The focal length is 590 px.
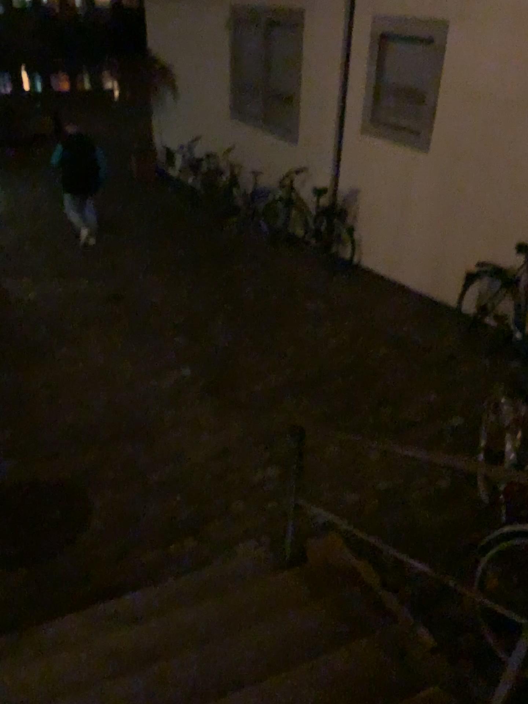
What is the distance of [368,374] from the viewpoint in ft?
16.0

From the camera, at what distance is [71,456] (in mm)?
3953

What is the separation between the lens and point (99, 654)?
2406mm

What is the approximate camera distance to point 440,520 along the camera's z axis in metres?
3.39

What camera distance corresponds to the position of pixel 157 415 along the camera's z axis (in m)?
4.40

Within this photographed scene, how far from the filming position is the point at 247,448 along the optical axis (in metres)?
4.04

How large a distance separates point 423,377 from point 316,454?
1.33 meters

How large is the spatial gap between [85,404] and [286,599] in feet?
8.12

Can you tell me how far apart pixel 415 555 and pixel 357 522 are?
1.23ft

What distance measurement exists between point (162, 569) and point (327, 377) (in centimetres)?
224

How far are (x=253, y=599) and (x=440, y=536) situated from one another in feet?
4.06

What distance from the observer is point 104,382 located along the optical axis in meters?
4.77

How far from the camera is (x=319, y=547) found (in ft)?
9.67

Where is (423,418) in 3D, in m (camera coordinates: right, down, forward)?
(1.16, 0.53, 4.27)

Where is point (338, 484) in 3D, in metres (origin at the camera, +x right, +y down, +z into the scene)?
(0.47, 0.88, 3.71)

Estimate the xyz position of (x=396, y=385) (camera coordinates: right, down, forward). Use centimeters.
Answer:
(106, 32, 470)

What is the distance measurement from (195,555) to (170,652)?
86cm

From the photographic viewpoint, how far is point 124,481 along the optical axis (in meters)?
3.75
